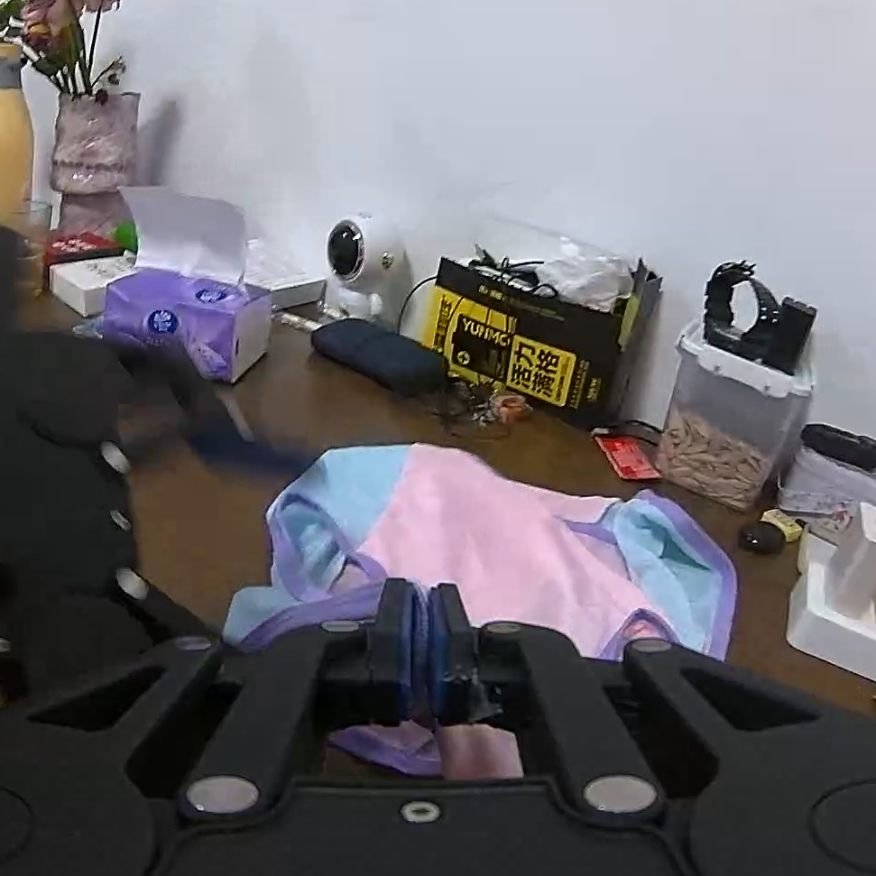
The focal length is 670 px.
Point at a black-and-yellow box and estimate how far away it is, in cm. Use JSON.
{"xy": [568, 356], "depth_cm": 58.3}
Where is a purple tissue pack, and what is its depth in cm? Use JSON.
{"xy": [158, 308], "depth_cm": 54.0}
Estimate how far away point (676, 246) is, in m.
0.57
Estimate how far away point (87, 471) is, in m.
0.18
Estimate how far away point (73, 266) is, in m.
0.70
